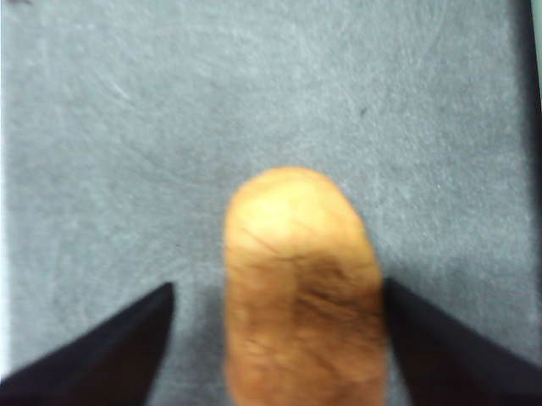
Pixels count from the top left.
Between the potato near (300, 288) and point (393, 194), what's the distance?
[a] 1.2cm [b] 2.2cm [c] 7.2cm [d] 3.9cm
[c] 7.2cm
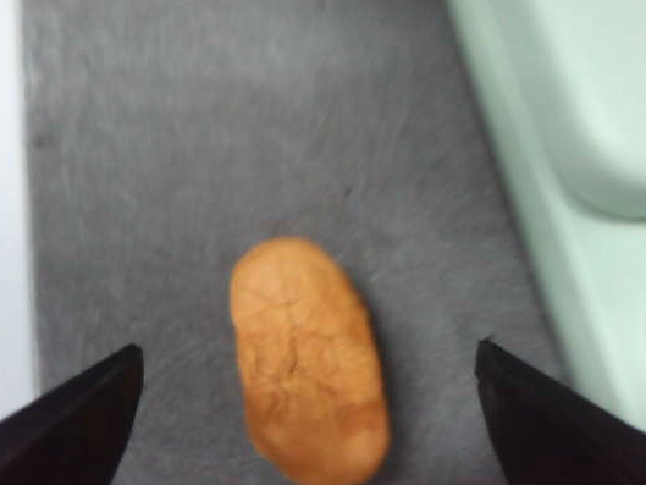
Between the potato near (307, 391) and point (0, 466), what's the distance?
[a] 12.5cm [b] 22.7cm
[a] 12.5cm
